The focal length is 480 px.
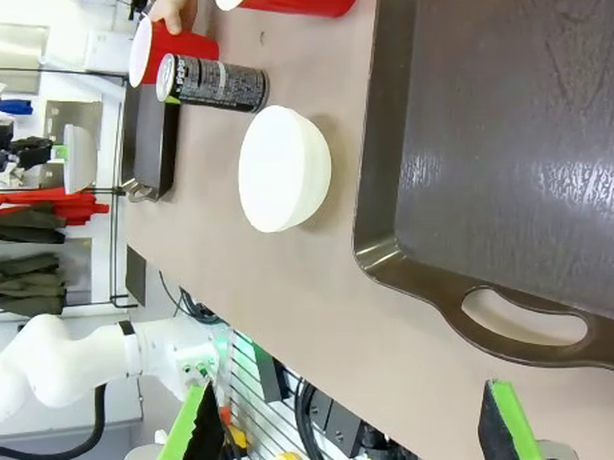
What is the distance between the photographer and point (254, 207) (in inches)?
17.72

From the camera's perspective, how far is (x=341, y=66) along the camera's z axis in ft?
1.39

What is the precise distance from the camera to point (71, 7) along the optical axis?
3375mm

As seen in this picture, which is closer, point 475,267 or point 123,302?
point 475,267

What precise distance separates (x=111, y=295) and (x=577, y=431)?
4098 mm

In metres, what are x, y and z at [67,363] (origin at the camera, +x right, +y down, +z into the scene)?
(-0.437, 0.234, 0.780)

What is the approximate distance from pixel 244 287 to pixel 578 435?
416 millimetres

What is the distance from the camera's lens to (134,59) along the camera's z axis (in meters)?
0.63

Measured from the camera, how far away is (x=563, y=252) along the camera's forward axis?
0.25 meters

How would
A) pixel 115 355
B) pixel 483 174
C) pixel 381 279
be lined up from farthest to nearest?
pixel 115 355
pixel 381 279
pixel 483 174

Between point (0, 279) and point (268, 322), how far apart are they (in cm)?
370.4

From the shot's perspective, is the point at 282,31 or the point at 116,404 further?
the point at 116,404

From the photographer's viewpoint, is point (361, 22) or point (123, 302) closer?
point (361, 22)

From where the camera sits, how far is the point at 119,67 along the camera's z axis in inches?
147.06

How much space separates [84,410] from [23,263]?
4.519ft

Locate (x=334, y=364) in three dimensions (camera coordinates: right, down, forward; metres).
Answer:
(0.024, 0.123, 0.432)

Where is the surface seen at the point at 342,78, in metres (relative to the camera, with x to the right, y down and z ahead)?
(0.031, -0.137, 0.422)

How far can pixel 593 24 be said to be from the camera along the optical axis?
225mm

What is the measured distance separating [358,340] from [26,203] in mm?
3816

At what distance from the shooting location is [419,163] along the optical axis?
34.2 cm

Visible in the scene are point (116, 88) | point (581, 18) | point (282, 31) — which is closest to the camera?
point (581, 18)

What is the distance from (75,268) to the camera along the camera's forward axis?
3.68 m

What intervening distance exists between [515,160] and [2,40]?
4.13 m
